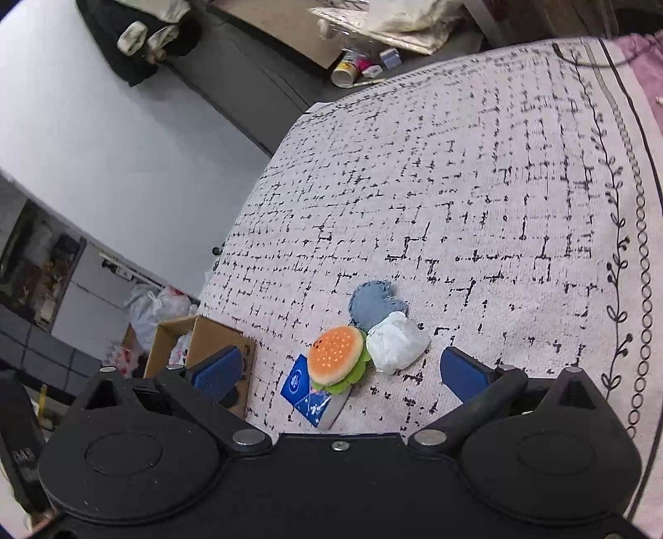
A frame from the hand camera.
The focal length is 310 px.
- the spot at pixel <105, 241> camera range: 42 in
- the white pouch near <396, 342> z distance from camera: 9 in
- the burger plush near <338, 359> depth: 9 in
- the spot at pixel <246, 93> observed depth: 49 in
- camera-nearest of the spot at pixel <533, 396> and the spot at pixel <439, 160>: The spot at pixel <533, 396>
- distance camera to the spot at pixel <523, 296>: 8 in
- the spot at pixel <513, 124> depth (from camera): 11 in
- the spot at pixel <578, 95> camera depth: 9 in
